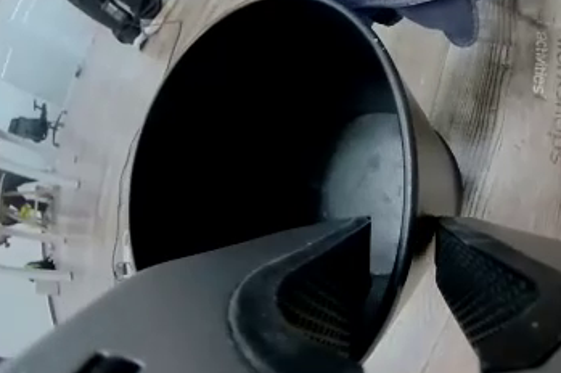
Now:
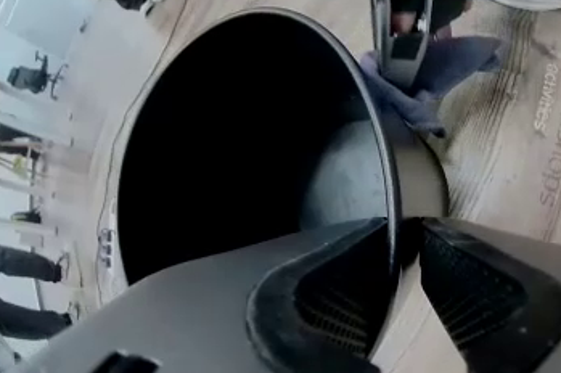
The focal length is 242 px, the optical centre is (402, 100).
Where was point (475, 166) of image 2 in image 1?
[481, 137]
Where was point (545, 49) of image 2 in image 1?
[532, 19]
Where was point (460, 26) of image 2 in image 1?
hidden
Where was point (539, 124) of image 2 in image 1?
[537, 88]
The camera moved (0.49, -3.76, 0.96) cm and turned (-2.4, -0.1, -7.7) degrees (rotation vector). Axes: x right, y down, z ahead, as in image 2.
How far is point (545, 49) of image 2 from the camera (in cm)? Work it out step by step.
Match in image 1: (532, 19)
Lens distortion: too large to triangulate
Depth by eye ≈ 34.5 cm
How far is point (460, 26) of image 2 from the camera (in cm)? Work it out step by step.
Match in image 1: hidden, so can't triangulate
Depth by eye ≈ 39.0 cm
